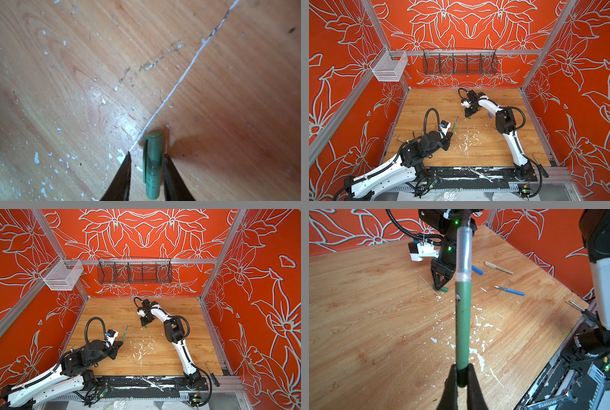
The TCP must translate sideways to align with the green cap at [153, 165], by 6 mm right.
